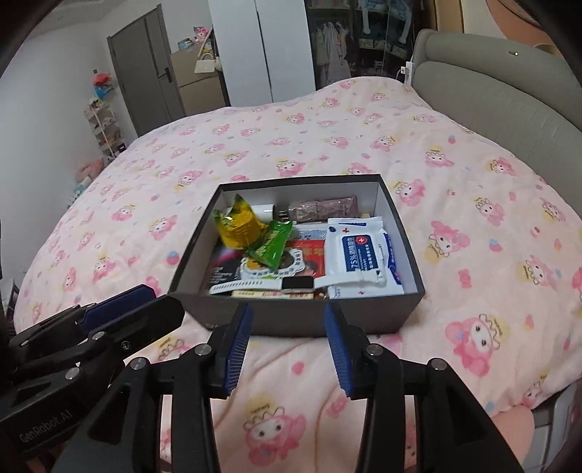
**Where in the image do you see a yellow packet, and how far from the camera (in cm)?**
x=236, y=226, 32.7 centimetres

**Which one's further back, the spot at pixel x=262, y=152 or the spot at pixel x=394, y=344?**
The spot at pixel x=262, y=152 is farther.

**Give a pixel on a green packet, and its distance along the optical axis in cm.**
x=273, y=244, 34.5 centimetres

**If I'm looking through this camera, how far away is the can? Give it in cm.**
This image doesn't seem to have a can in it.

